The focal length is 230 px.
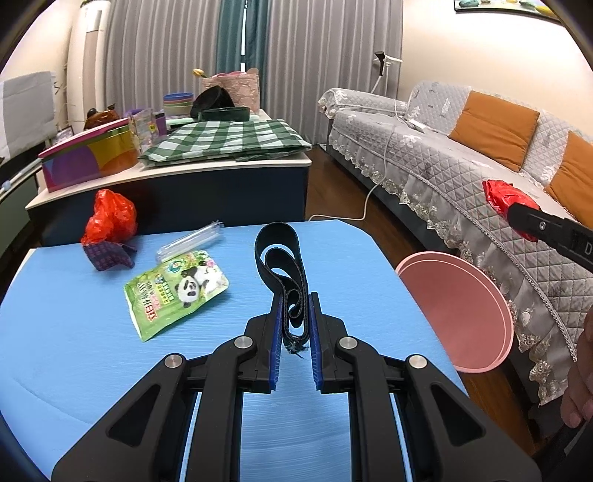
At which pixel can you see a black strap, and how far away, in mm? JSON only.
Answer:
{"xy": [282, 256], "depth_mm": 125}

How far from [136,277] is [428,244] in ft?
2.79

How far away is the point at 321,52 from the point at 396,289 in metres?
2.20

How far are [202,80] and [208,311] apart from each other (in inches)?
32.50

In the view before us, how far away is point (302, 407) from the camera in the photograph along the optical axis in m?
0.15

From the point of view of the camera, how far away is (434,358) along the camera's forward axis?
0.18 meters

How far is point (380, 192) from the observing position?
1030mm

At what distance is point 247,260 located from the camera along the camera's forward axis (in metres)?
0.28

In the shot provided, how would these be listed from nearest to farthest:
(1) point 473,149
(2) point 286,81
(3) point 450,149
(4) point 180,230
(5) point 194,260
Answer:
(5) point 194,260
(4) point 180,230
(3) point 450,149
(1) point 473,149
(2) point 286,81

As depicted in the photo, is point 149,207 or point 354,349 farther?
point 149,207

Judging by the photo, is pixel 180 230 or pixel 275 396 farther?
pixel 180 230

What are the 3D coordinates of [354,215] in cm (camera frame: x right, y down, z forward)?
(26.2, -11.8, 101.5)

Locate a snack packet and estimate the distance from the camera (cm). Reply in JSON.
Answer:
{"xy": [174, 293], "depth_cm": 22.1}

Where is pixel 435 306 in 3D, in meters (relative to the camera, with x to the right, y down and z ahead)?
(0.298, 0.138, 0.414)

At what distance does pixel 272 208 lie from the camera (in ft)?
1.11

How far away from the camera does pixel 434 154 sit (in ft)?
2.11

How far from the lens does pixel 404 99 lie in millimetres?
1750

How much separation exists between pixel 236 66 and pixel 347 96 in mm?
990

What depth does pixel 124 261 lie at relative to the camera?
0.820 ft
